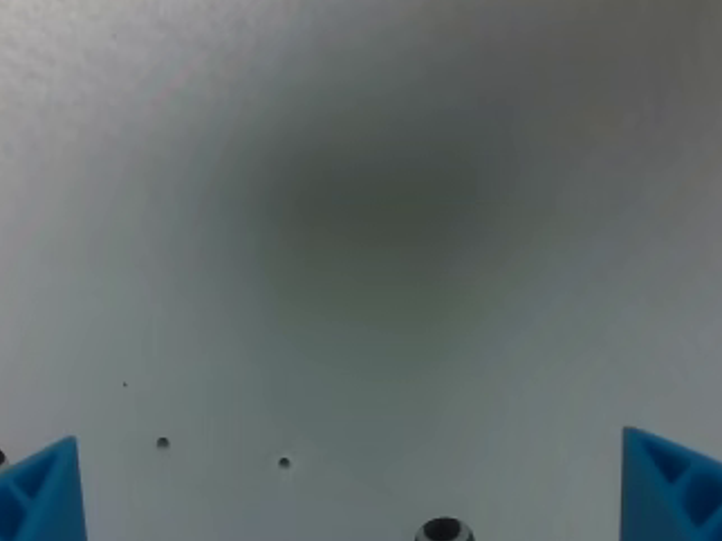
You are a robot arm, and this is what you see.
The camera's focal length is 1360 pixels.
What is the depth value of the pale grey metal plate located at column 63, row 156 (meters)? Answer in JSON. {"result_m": 0.37}
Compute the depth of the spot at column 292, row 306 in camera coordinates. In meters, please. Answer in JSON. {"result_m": 0.38}
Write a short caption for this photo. Two blue gripper fingers hang over a plain grey surface with a few small holes.
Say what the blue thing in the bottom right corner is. A gripper finger
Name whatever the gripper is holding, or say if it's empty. Nothing visible
